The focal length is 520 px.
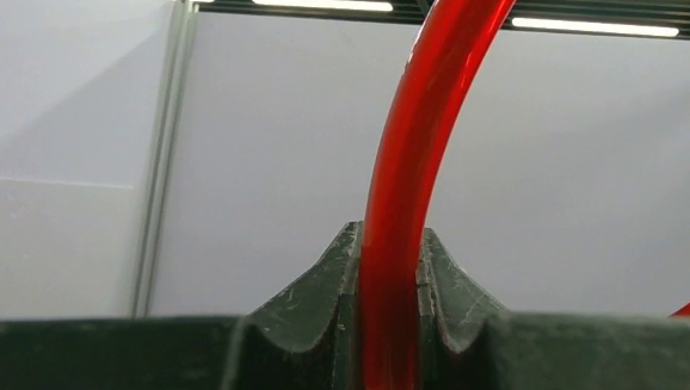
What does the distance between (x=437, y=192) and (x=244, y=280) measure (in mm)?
383

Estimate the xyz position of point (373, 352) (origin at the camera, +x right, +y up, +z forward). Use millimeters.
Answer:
(6, -33, 109)

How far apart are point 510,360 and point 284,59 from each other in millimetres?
960

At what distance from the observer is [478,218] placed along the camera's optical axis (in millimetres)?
830

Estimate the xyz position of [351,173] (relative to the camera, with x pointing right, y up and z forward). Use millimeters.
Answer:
(13, 38, 901)

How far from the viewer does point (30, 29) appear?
2.431ft

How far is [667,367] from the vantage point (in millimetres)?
31

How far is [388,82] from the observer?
0.888 m

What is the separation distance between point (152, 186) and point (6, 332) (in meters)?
1.022

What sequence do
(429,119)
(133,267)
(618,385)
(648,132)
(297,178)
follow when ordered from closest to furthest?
(618,385) → (429,119) → (648,132) → (297,178) → (133,267)

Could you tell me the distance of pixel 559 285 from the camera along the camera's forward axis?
787 mm

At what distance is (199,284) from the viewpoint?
38.66 inches

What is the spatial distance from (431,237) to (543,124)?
0.751 m

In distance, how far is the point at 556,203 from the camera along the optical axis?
0.793 metres

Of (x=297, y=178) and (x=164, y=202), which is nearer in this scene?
(x=297, y=178)

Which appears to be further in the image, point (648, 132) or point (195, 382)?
point (648, 132)

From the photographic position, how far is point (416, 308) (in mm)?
108

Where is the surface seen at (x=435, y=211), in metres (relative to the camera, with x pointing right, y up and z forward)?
(0.152, -0.027, 0.853)

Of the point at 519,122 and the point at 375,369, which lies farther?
the point at 519,122

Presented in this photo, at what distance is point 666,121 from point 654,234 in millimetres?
177

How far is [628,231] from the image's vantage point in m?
0.758

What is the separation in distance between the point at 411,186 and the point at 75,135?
2.816 ft

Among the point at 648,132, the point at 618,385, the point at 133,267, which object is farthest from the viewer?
the point at 133,267
